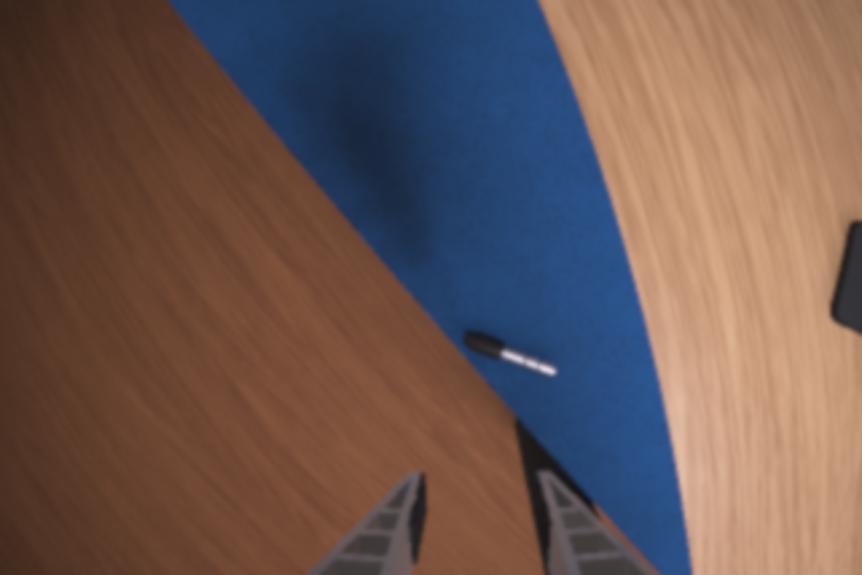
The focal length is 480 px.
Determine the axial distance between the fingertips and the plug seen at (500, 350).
About 11.2 centimeters along the axis.
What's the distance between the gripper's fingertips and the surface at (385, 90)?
20.5 centimeters in a straight line.
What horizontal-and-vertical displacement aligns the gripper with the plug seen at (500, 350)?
The move is 1.1 centimeters right and 1.9 centimeters up.
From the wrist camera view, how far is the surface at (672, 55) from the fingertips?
Estimated at 24.7 centimeters.
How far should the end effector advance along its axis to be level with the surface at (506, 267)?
12.3 centimeters or so.
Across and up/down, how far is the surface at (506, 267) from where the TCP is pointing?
1.4 centimeters right and 6.0 centimeters up, roughly.
